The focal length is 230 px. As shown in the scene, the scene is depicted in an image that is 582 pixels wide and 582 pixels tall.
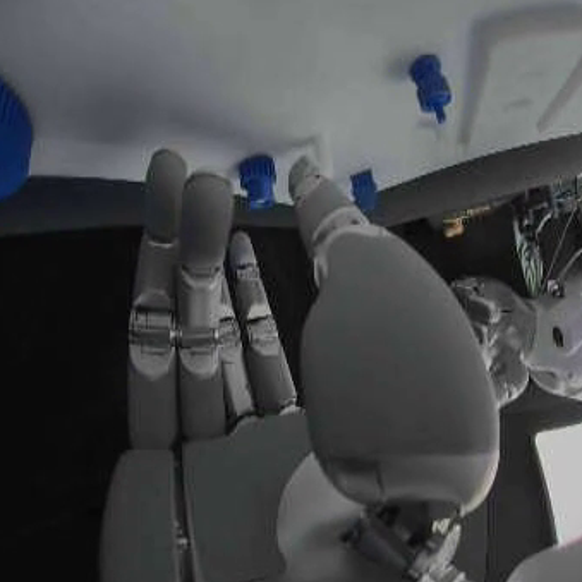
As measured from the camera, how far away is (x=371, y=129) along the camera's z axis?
114 mm

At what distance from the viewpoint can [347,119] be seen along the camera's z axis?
0.103 metres

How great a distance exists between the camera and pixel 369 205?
0.176 meters

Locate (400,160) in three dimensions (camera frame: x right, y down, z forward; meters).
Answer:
(0.089, -0.084, 0.162)

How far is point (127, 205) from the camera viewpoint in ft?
0.461

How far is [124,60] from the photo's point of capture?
0.044 m

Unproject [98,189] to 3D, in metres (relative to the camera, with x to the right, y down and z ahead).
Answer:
(-0.118, -0.048, 0.107)

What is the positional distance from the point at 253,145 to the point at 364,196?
0.335 ft

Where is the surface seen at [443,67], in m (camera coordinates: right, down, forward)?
(0.064, -0.075, 0.065)

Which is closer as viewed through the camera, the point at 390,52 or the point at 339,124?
the point at 390,52

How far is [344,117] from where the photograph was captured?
101mm

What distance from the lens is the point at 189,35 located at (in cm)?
4.5

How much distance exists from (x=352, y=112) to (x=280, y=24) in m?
0.059

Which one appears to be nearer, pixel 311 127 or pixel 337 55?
pixel 337 55

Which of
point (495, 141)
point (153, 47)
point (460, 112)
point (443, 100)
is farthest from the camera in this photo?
point (495, 141)

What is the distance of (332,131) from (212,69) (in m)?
0.072

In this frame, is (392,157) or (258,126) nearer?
(258,126)

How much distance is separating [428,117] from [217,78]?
11.4 cm

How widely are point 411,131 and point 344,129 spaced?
1.85 inches

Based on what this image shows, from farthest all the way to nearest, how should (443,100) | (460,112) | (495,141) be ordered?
1. (495,141)
2. (460,112)
3. (443,100)

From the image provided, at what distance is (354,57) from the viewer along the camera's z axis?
64mm

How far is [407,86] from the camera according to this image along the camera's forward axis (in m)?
0.079

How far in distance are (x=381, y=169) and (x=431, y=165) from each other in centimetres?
5.5
